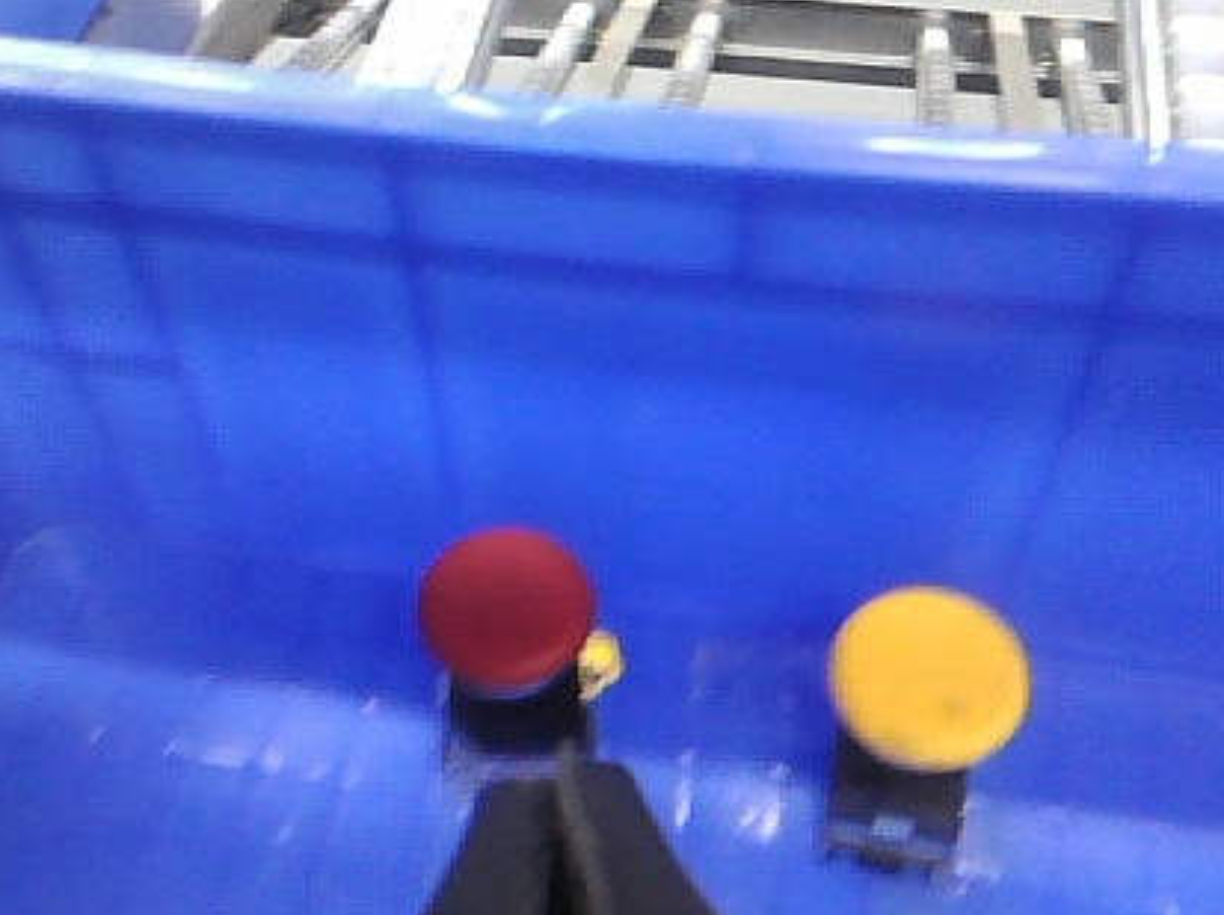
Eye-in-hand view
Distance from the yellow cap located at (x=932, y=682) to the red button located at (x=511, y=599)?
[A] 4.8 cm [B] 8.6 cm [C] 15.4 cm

[B]

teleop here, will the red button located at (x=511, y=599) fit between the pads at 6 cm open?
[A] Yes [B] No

[A]

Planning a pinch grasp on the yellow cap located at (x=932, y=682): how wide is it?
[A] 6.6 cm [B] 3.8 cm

[B]

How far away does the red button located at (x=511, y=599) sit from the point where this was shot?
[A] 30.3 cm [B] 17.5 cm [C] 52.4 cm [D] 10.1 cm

[A]

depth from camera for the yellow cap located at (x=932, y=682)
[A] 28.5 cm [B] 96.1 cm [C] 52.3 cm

[A]

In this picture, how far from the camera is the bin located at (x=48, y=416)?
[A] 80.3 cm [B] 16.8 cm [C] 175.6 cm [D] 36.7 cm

[D]

